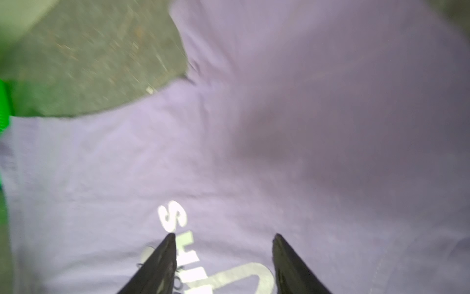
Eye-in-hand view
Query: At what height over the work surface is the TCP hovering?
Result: 5.6 cm
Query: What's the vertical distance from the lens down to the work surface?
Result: 14.5 cm
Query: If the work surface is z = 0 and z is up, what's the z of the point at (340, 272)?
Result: 0.0 cm
